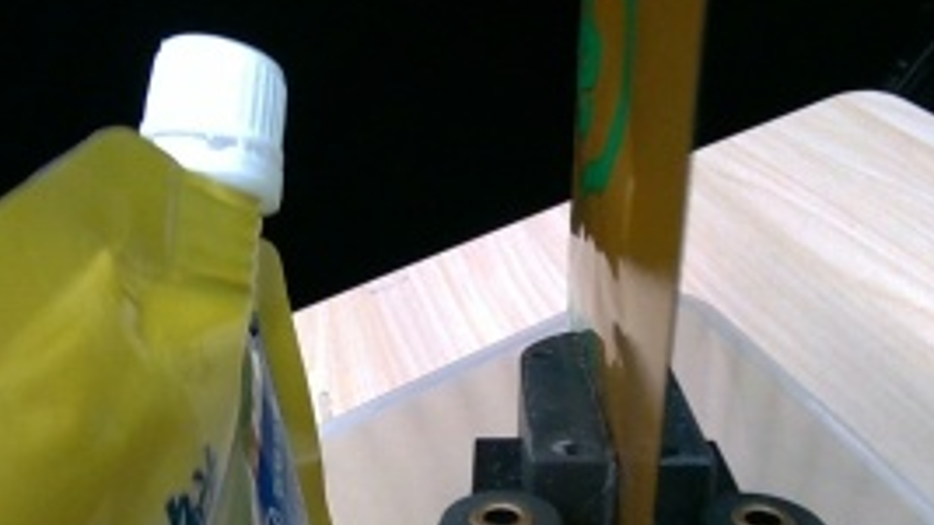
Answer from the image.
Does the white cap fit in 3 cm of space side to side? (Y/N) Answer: Y
